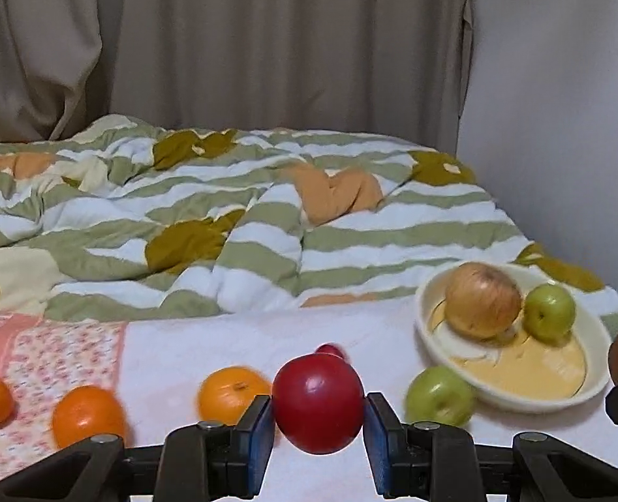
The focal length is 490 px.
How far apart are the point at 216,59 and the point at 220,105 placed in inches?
6.07

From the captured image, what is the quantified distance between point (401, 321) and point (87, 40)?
3.817ft

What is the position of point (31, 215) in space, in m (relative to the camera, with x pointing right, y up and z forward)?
(-0.577, 0.085, 0.899)

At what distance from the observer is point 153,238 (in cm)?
86.8

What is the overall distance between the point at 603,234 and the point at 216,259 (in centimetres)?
81.3

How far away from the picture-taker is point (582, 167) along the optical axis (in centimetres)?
98.4

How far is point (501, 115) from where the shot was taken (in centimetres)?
127.2

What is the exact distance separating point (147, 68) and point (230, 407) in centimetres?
129.0

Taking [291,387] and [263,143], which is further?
[263,143]

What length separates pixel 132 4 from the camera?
1.191 metres

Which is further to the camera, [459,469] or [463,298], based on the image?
[463,298]

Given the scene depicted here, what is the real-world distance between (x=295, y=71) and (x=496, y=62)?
1.988ft

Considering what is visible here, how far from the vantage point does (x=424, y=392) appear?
0.331 metres

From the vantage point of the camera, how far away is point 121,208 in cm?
91.9

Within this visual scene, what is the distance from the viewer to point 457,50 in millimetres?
1376

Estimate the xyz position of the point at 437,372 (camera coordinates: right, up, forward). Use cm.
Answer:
(9.5, -8.9, 34.2)

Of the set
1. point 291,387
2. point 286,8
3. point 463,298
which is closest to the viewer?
point 291,387

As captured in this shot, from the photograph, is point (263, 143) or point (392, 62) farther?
point (392, 62)

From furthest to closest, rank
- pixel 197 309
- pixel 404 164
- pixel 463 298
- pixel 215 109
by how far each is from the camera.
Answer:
pixel 215 109 → pixel 404 164 → pixel 197 309 → pixel 463 298

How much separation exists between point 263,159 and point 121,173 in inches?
13.73

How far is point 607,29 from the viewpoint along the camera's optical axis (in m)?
0.829

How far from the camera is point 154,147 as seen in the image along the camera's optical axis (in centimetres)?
118.4

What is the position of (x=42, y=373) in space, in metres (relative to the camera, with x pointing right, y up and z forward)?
(-0.230, -0.100, 0.364)
